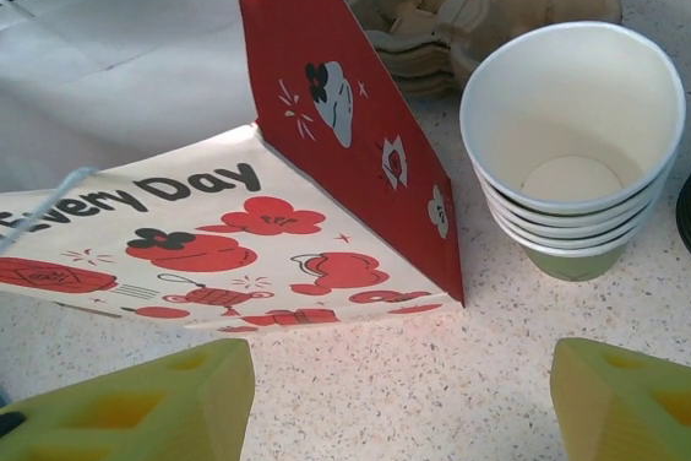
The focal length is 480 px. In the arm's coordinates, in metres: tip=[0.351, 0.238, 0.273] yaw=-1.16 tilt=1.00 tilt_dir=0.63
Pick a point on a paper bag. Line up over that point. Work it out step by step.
Paper bag: pixel (184, 216)
Spot straight below the gripper: (528, 420)
Offset right in the image ≈ -0.096 m
Offset up in the image ≈ 0.060 m
Image right, in the arm's axes = (cos(yaw), sin(yaw)) = (cos(-1.16), sin(-1.16)) = (0.399, -0.917)
Image up, in the arm's axes = (-sin(yaw), cos(yaw)) = (0.917, 0.399)
Move = offset right × image right + offset up × image up = -0.096 × (0.399, -0.917) + 0.060 × (0.917, 0.399) = (0.017, 0.112) m
Goal = tip + move = (0.351, 0.238) + (0.017, 0.112) = (0.368, 0.350) m
Length of the move = √(0.017² + 0.112²) = 0.113 m
Lined up before the move (within 0.02 m)? 0.113 ≥ 0.02, so no
